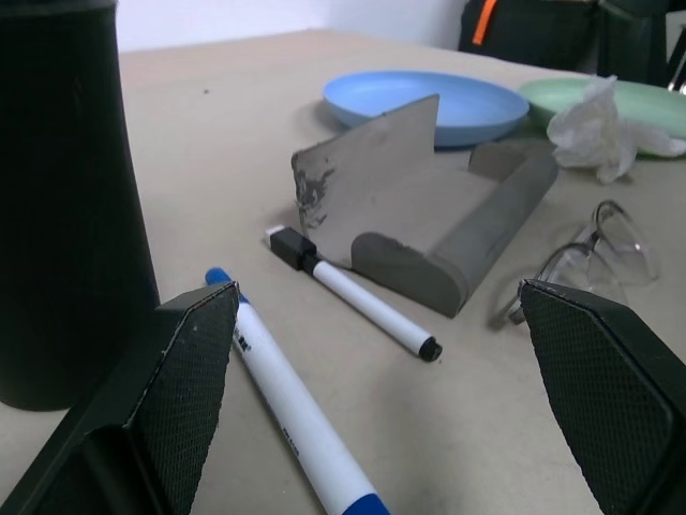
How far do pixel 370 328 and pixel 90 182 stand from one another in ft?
0.348

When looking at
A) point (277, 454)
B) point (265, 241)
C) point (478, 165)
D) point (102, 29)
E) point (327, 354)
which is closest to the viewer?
point (102, 29)

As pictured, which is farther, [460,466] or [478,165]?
[478,165]

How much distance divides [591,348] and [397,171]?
7.84 inches

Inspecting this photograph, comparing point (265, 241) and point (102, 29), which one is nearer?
point (102, 29)

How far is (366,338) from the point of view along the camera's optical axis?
162mm

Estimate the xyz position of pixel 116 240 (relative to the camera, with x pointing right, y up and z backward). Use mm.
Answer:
(-63, 6, -116)

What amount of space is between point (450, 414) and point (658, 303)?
120mm

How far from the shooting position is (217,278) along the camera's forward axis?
0.573ft

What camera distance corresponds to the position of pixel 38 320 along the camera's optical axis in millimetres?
111

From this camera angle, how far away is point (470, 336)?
16.4 cm

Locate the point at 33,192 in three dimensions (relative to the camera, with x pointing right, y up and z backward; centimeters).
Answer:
(-7.2, 1.6, -9.7)

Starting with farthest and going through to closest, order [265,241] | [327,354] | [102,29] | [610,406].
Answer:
1. [265,241]
2. [327,354]
3. [102,29]
4. [610,406]

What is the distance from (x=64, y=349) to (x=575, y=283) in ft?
0.646

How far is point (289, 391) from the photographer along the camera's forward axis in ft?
0.419

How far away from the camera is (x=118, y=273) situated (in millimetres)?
120

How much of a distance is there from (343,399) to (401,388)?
20 mm

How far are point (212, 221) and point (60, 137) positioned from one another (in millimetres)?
131

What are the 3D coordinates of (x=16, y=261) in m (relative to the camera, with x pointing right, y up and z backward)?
(-0.080, 0.000, -0.102)

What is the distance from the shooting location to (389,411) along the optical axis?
13.5cm

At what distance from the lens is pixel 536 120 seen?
0.376 m

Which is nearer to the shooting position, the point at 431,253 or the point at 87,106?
the point at 87,106

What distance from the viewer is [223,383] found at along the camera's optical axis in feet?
0.311
